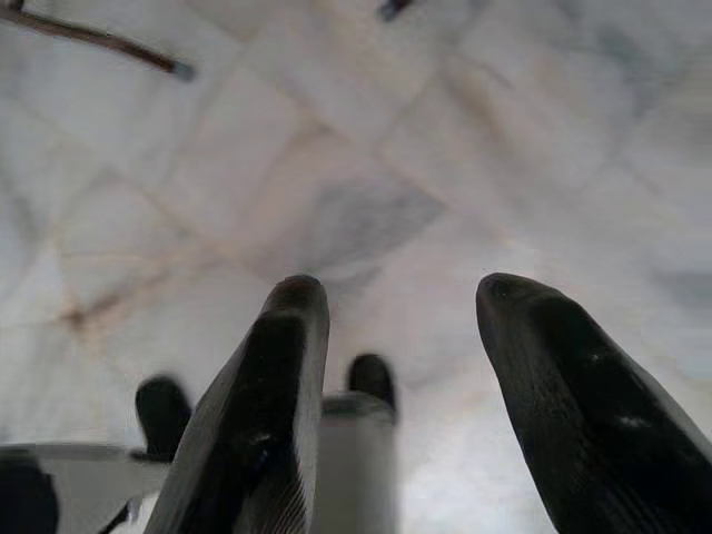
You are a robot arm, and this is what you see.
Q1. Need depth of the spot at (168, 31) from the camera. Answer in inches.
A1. 32.5

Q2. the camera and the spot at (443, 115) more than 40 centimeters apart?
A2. Yes.

